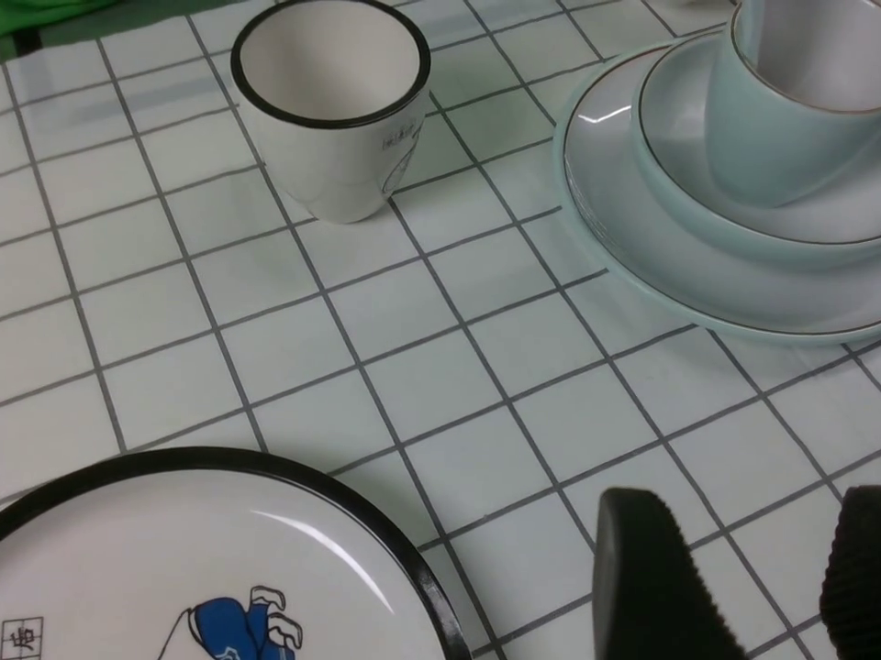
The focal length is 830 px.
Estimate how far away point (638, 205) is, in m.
0.385
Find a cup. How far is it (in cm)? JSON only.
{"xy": [330, 56], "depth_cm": 35.6}
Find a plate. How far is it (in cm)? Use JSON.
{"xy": [750, 299], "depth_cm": 36.0}
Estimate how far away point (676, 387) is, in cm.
34.6
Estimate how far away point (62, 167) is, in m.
0.395
